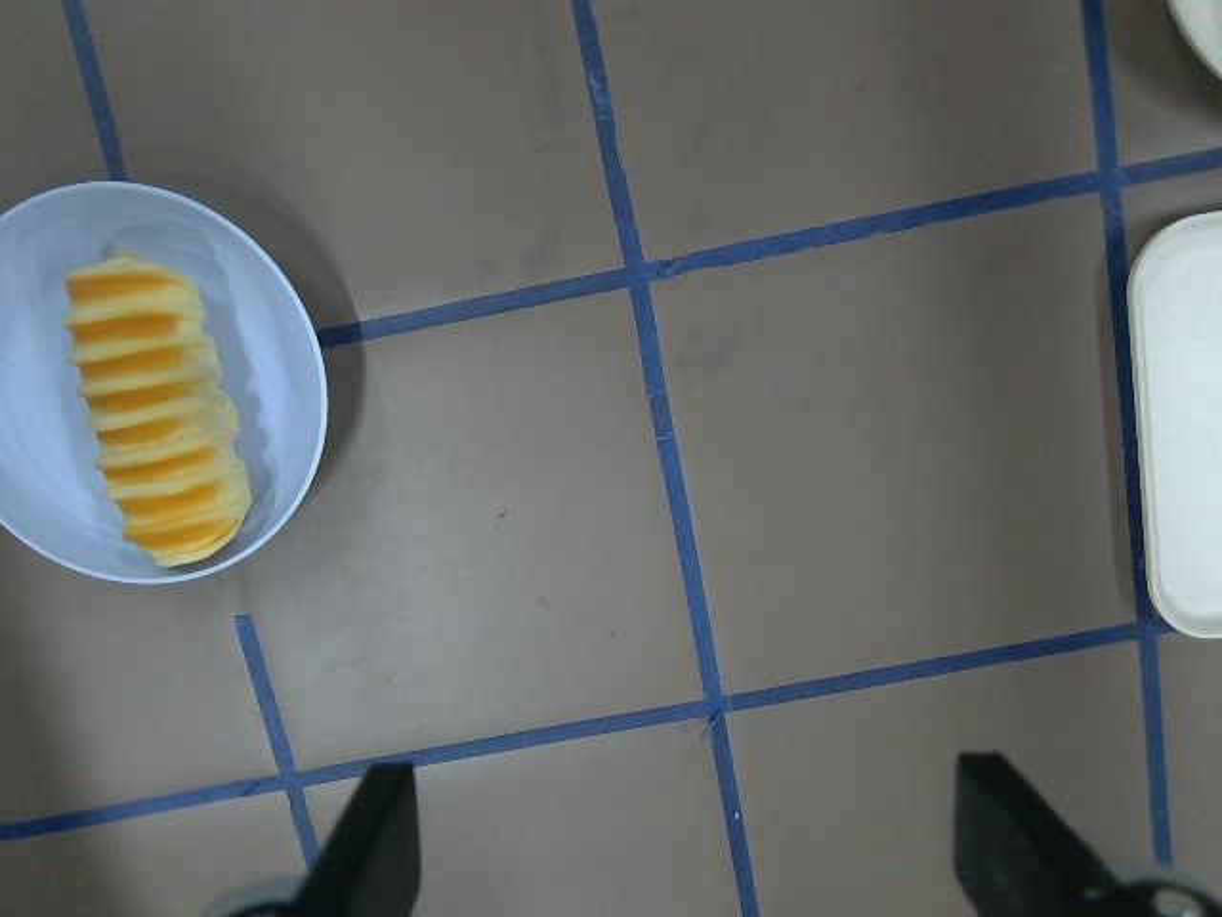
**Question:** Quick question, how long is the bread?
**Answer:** Around 15.1 centimeters.

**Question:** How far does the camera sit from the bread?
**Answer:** Around 42.6 centimeters.

